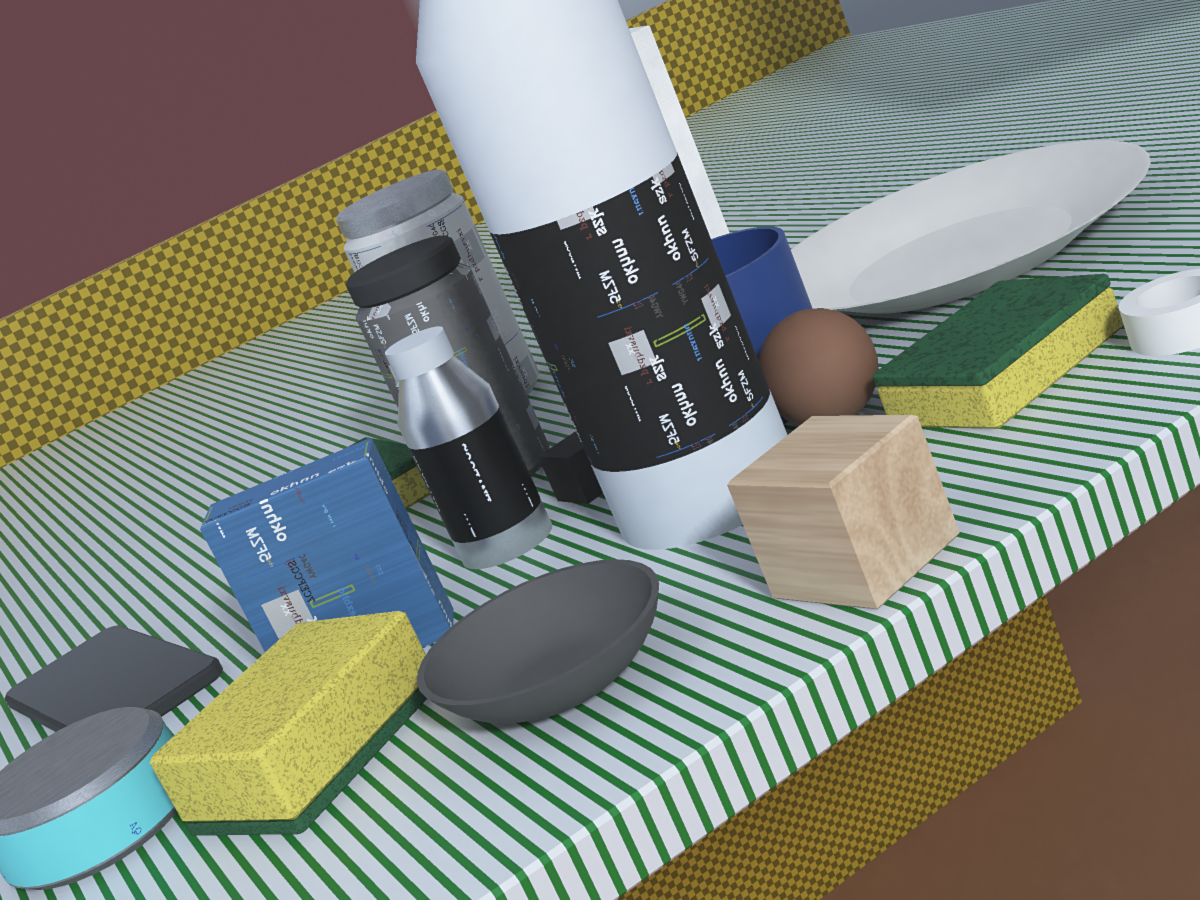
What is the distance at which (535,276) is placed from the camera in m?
0.693

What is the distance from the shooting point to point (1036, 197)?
973mm

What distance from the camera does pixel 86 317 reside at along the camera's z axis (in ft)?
5.000

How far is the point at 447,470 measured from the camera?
2.549 feet

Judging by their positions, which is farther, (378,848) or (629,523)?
(629,523)

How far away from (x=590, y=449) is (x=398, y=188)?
34.9cm

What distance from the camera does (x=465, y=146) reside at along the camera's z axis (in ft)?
2.239

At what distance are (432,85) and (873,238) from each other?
41.1cm

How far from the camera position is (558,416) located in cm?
97.4

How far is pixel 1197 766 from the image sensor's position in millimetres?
1944

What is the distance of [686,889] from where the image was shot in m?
1.905

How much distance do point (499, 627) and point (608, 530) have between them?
0.370 ft

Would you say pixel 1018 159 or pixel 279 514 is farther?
pixel 1018 159

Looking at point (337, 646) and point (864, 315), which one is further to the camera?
point (864, 315)

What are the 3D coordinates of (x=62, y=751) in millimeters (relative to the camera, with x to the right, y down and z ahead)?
(-226, 127, 694)

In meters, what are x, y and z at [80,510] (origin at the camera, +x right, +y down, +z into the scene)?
(-0.388, 0.045, 1.233)
